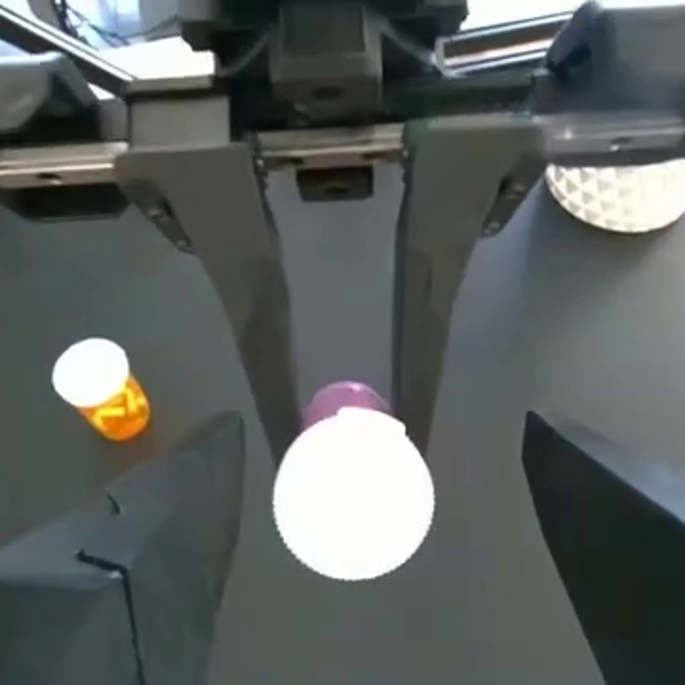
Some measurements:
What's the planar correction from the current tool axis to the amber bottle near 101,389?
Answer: left 16 centimeters and down 11 centimeters
